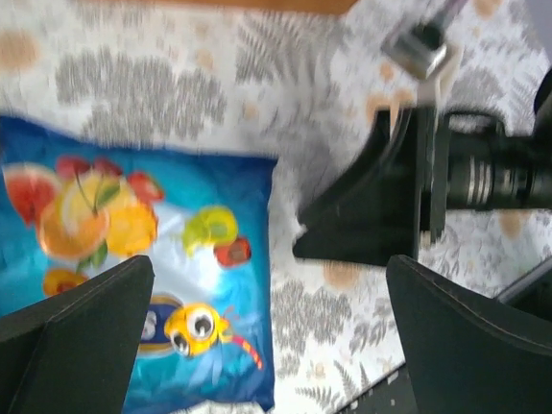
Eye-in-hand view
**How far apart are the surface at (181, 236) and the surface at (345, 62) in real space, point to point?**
Straight line: 10.4 inches.

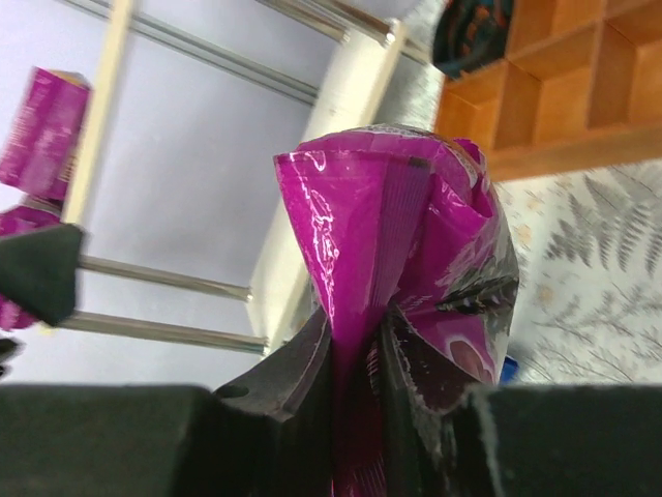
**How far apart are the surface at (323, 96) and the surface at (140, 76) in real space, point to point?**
Straight line: 14.3 inches.

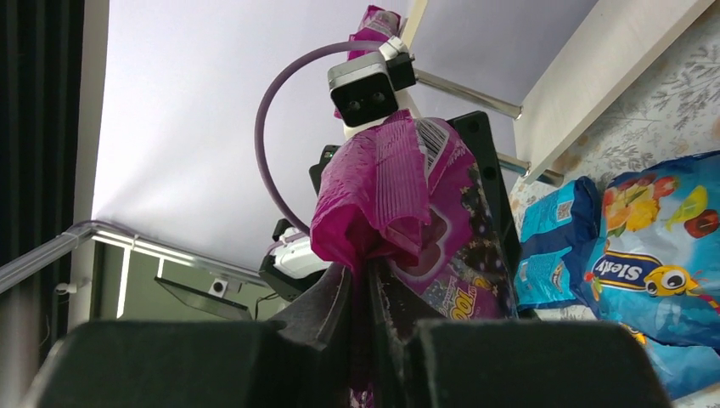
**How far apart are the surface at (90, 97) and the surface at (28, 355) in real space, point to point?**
Straight line: 76.2 inches.

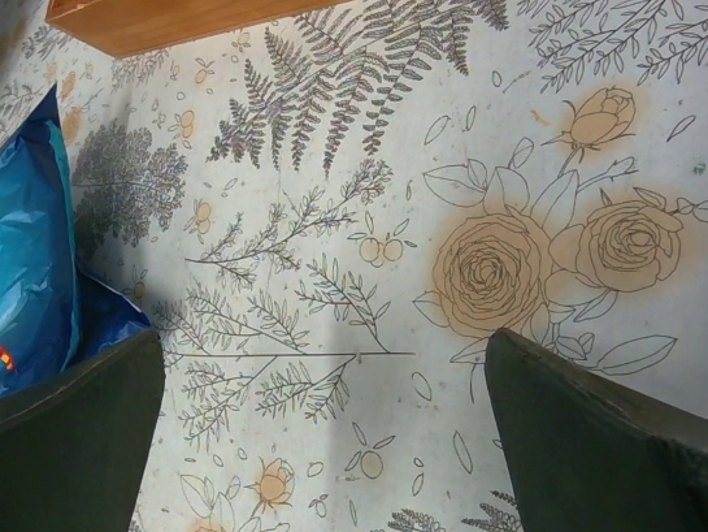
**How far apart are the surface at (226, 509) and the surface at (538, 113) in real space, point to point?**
Straight line: 7.6 inches.

